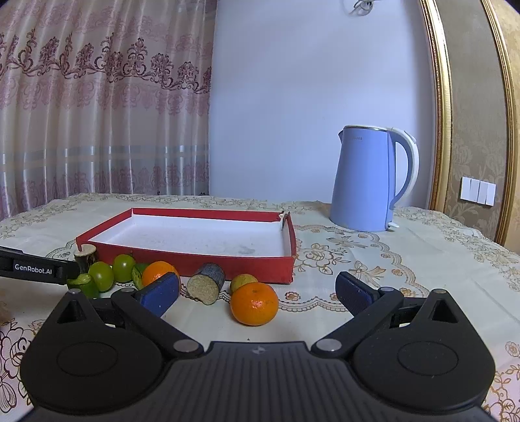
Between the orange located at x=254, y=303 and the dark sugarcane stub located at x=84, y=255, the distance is 224 millimetres.
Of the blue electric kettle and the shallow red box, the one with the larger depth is the blue electric kettle.
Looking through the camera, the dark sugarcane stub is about 251 millimetres away.
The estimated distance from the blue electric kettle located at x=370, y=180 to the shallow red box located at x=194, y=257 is 390 millimetres.
